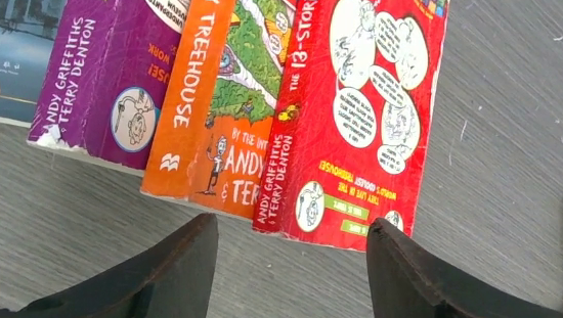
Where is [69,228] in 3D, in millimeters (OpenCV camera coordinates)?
(-112, 37, 237)

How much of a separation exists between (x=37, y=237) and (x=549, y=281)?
1.237ft

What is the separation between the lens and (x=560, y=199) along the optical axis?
0.366 m

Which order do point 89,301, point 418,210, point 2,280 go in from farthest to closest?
point 418,210, point 2,280, point 89,301

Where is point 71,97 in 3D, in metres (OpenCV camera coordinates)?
(-0.068, -0.020, 0.146)

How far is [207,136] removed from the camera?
0.536ft

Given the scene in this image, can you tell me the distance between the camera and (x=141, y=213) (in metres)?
0.250

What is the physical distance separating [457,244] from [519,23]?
19.2cm

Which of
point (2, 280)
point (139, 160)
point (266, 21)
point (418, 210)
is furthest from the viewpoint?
point (418, 210)

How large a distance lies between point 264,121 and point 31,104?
0.331 ft

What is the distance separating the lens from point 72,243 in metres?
0.237

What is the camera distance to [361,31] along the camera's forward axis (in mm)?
230

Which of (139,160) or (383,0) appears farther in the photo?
(383,0)

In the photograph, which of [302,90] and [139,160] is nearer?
[139,160]

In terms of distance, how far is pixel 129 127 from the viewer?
0.524 feet

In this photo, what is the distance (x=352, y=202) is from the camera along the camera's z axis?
0.233 meters

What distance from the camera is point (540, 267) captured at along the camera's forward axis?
0.354m

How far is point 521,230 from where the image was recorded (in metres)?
0.349

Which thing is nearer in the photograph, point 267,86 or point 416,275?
point 416,275

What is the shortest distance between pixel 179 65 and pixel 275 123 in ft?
0.161

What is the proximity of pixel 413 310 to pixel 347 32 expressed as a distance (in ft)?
0.523

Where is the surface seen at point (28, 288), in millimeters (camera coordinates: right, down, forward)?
(-129, 67, 228)

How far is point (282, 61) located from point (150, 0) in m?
0.064
